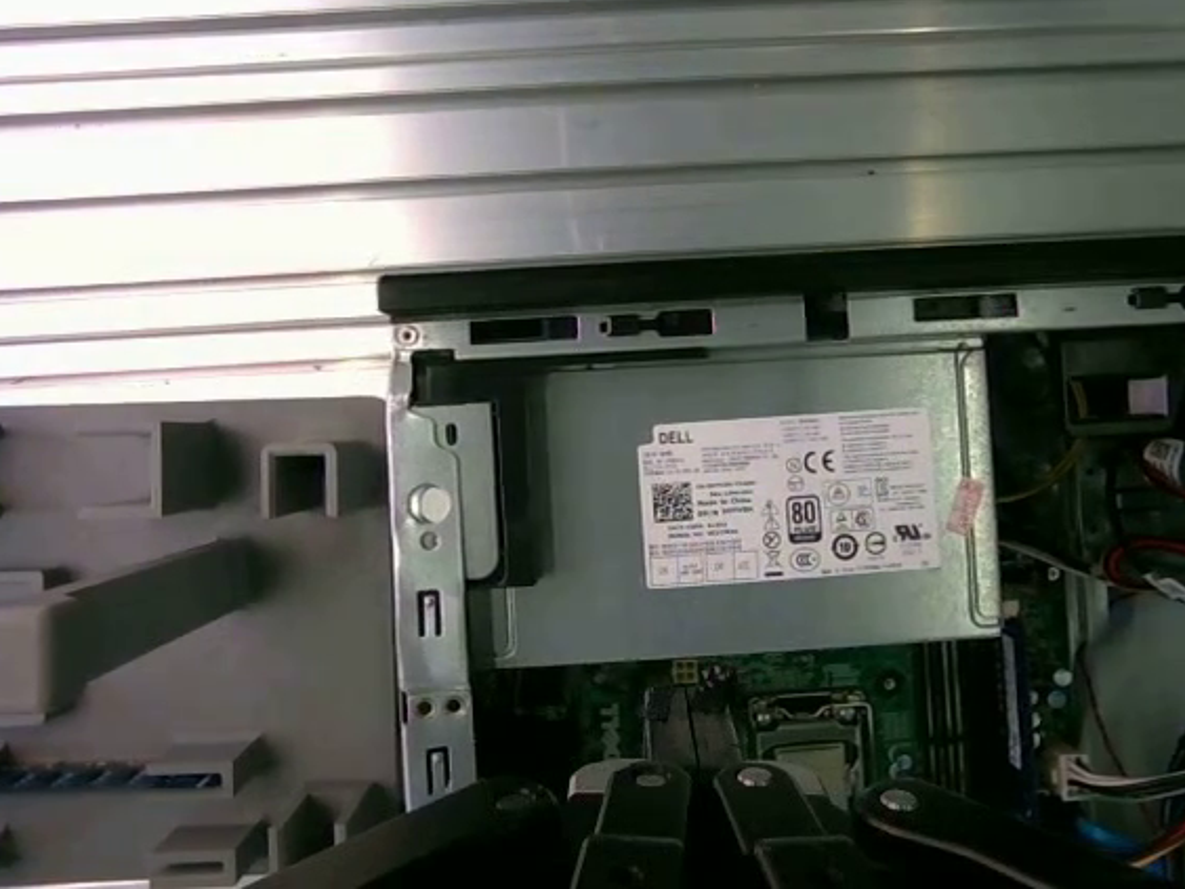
Looking at this photo, what's the depth of the label at (774, 499)? Tell me briefly. Answer: That's 217 mm.
Grasp planning: width of the label at (774, 499)? Tell me briefly. Answer: That'd be about 41 mm.
length the label at (774, 499) please
Tell me briefly. Answer: Estimated 76 mm.
